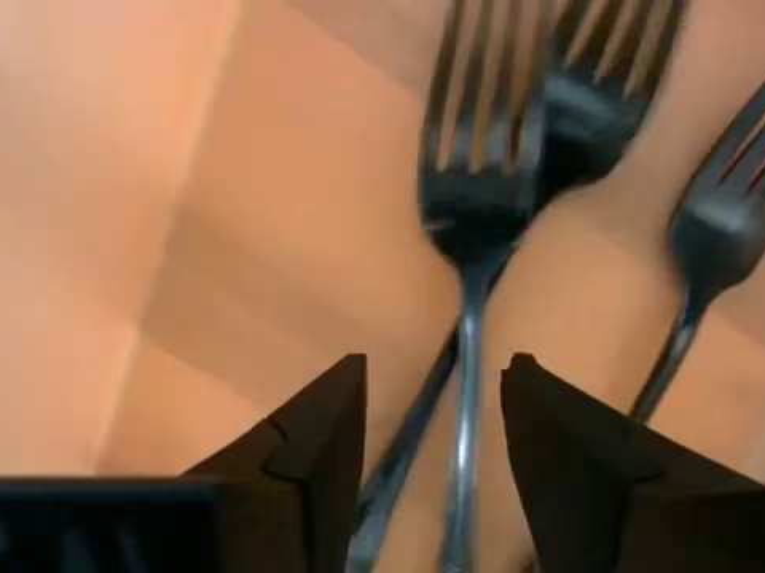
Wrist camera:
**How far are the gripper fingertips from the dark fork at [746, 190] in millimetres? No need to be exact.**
The gap is 89 millimeters.

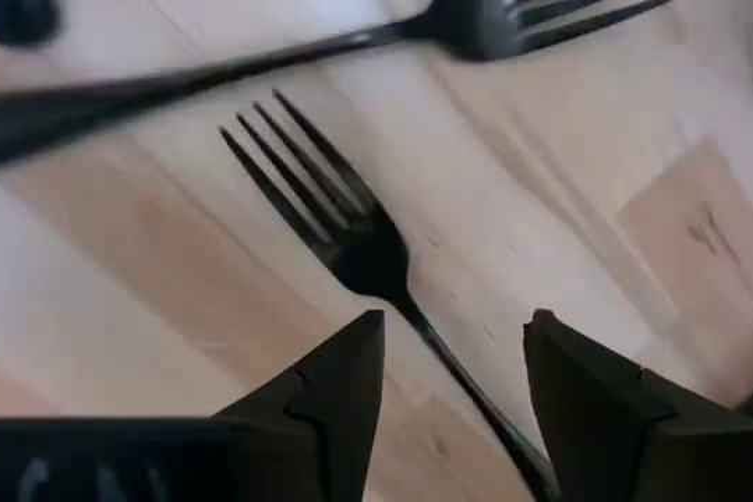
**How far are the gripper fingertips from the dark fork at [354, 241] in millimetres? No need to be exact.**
The gap is 49 millimeters.

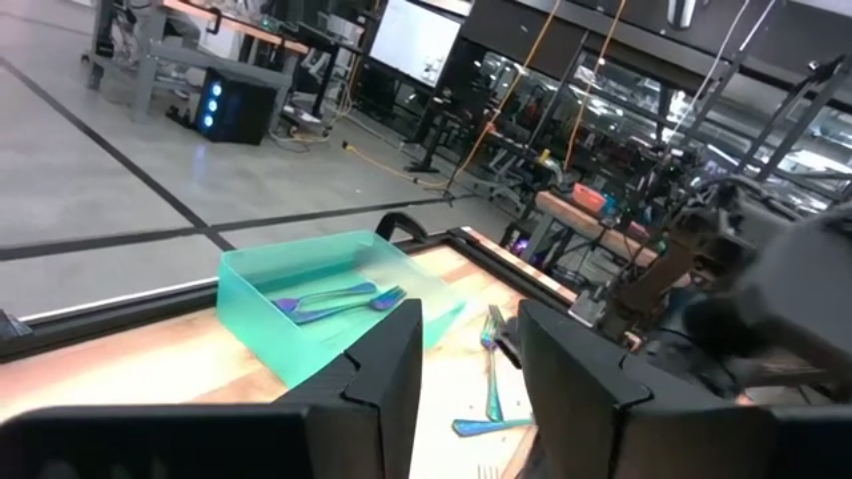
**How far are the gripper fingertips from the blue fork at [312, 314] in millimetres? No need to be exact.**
The gap is 415 millimeters.

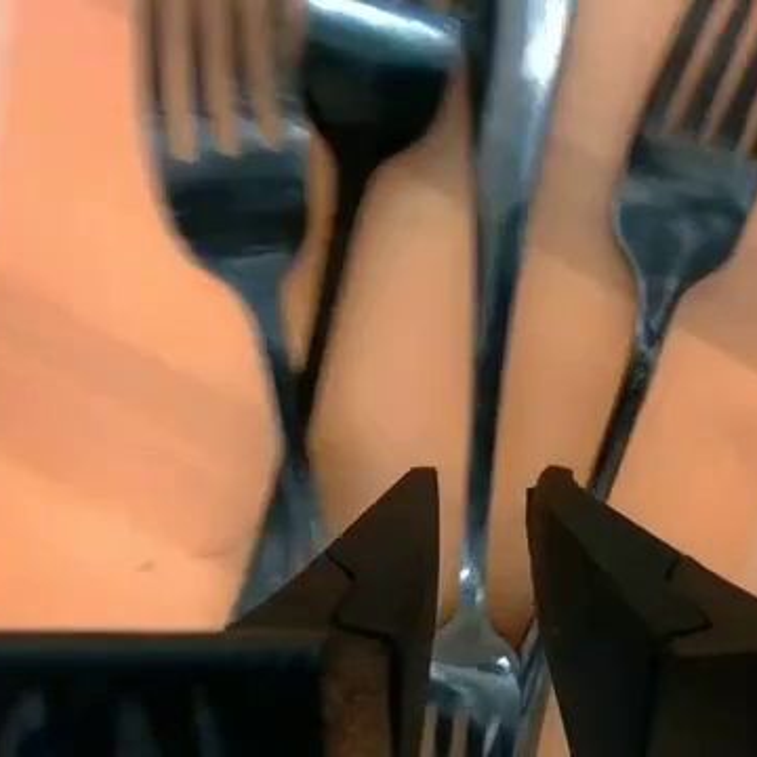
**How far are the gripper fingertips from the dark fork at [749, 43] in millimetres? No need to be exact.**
The gap is 96 millimeters.

